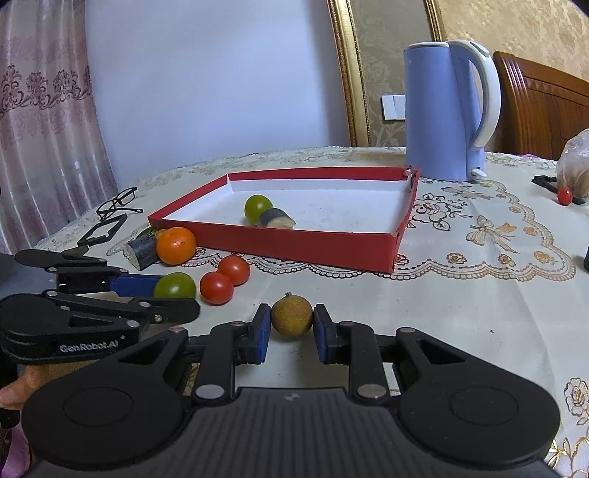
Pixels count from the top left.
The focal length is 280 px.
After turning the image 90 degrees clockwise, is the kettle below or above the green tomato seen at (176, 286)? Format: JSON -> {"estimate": "below"}
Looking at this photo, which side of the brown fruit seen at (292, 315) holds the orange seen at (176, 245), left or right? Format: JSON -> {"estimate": "left"}
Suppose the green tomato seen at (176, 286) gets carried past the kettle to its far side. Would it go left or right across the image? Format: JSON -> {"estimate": "right"}
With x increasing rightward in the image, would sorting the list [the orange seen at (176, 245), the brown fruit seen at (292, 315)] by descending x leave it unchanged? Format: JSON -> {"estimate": "no"}
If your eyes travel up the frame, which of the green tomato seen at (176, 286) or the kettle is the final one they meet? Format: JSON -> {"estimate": "the kettle"}
